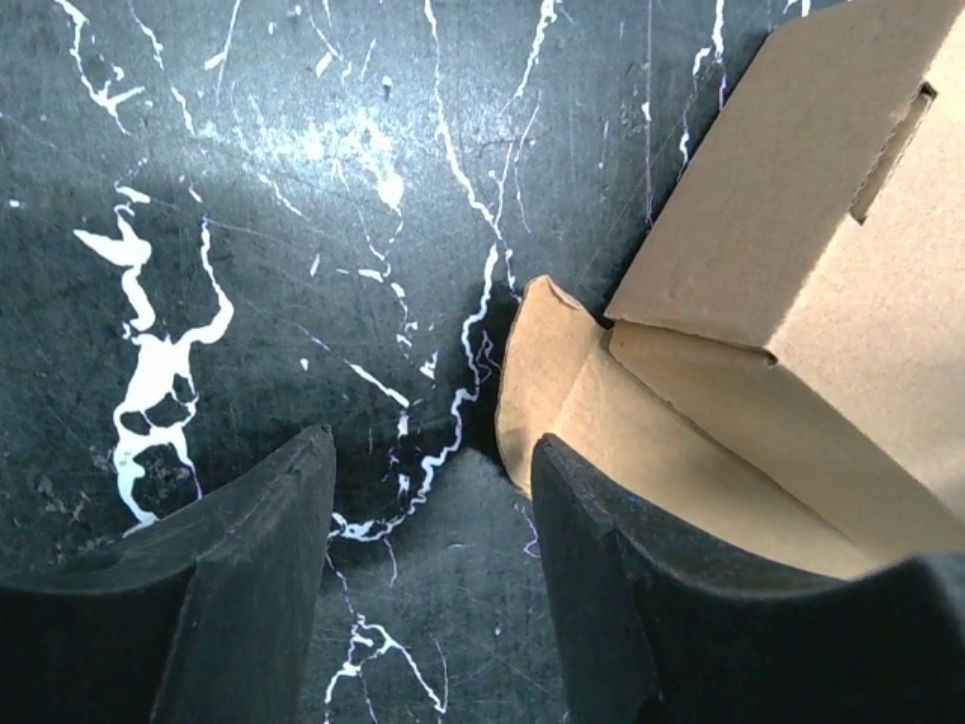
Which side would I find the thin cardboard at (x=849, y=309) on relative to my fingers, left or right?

right

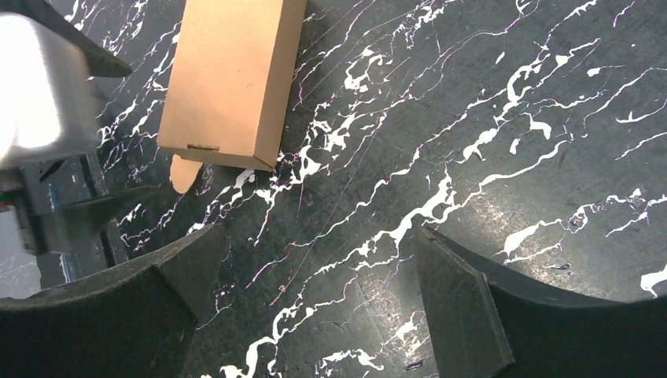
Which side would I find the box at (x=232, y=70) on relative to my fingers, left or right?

left

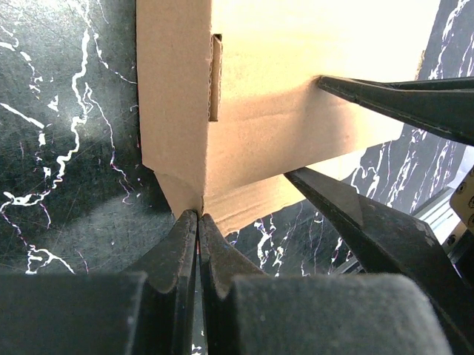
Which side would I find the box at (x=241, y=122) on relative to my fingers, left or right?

right

